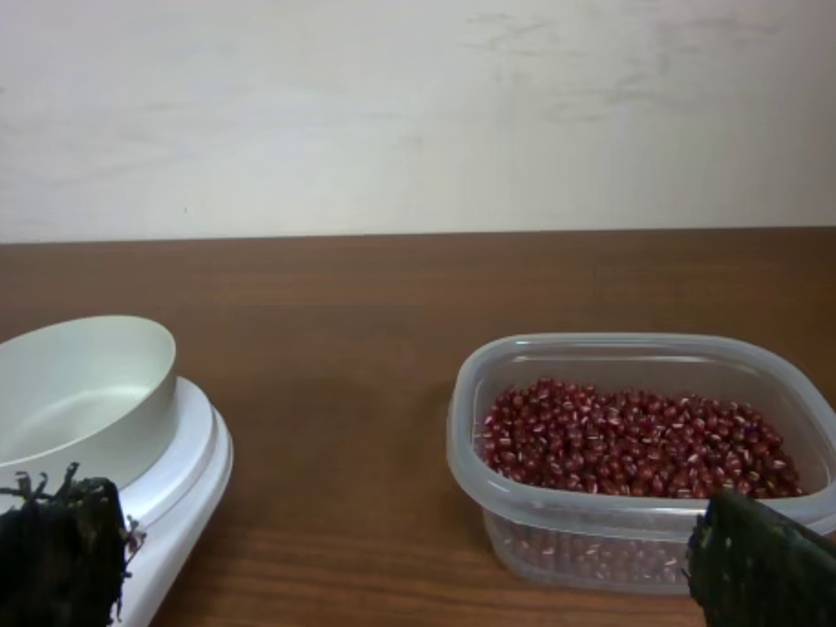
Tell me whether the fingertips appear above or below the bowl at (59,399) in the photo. below
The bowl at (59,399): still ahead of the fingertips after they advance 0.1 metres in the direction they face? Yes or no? yes
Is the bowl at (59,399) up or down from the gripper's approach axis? down
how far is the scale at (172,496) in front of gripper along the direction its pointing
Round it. 0.15 metres
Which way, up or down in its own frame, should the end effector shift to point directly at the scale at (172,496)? down
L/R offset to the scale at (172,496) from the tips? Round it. 0.12 metres to the left
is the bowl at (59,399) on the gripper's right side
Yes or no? no
